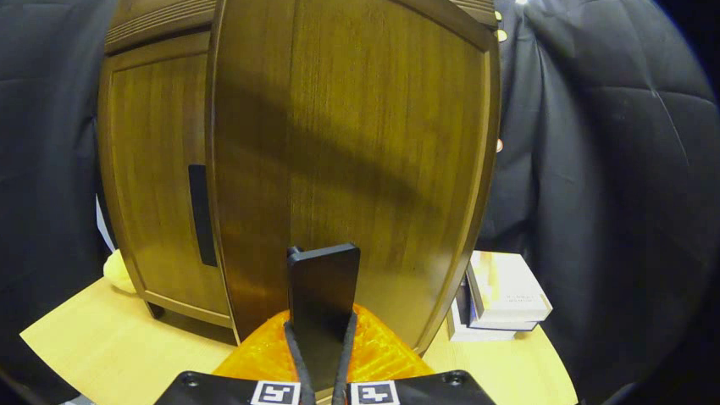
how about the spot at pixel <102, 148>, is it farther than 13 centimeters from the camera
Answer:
Yes.
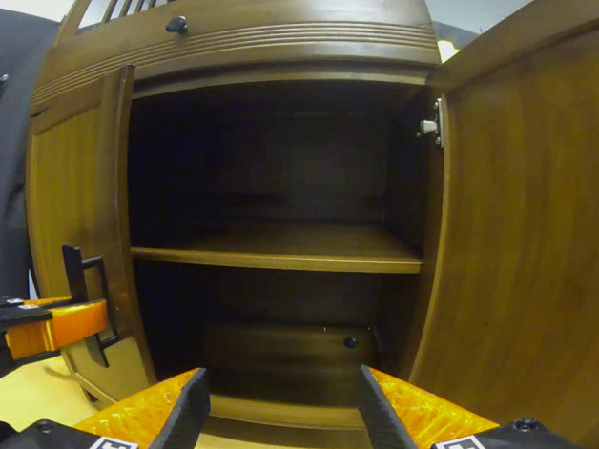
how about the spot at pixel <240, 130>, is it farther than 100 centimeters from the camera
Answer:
No.
